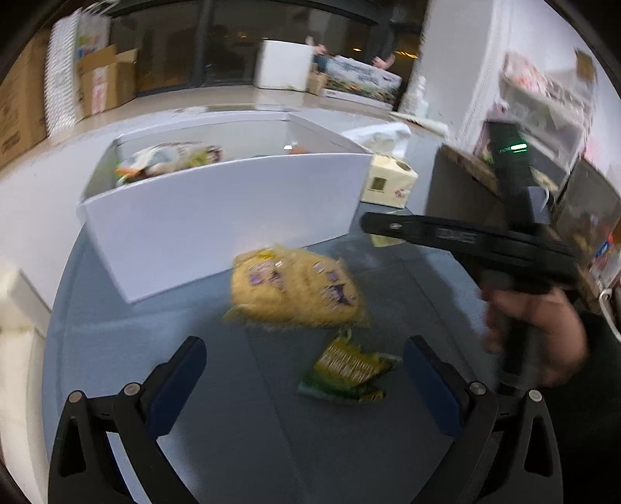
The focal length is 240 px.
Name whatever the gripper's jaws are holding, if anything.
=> Nothing, the jaws are empty
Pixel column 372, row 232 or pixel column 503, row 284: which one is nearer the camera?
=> pixel column 503, row 284
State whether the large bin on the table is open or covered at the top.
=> Open at the top
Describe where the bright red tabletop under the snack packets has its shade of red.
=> The tabletop is blue-grey, not red
